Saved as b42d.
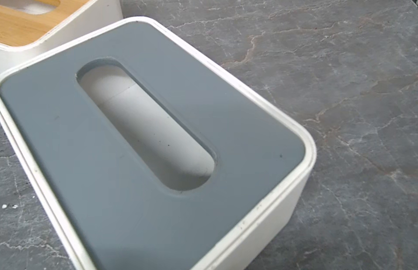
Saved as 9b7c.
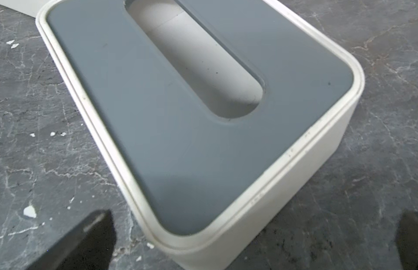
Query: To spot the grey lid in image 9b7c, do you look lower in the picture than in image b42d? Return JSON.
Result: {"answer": "no"}
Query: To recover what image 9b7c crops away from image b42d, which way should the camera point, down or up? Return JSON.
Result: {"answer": "up"}
